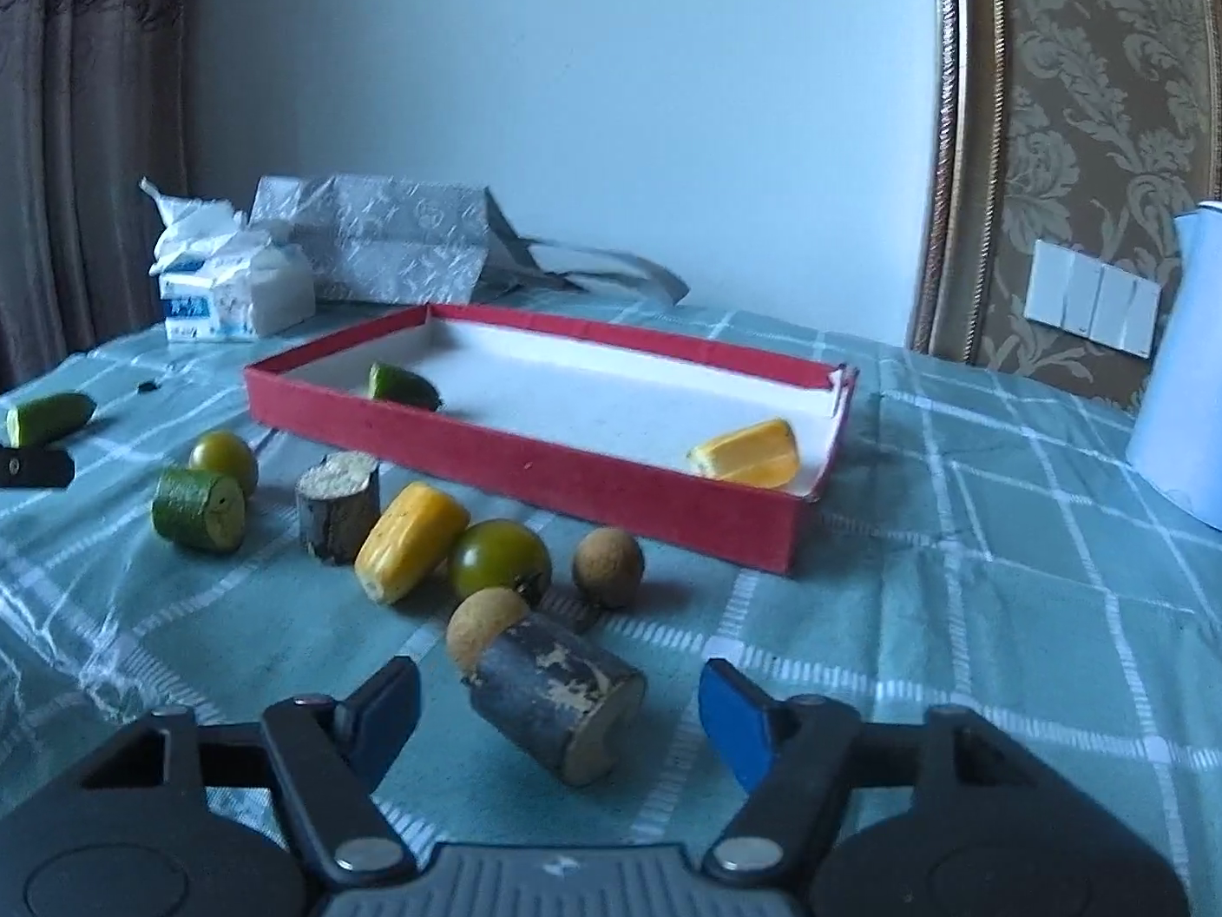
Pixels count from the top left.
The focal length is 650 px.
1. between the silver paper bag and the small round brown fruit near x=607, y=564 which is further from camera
the silver paper bag
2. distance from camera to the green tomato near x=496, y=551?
approximately 20.5cm
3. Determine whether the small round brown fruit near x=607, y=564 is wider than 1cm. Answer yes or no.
yes
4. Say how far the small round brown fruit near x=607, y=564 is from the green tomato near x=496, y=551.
approximately 3.8cm
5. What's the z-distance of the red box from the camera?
approximately 36.4cm
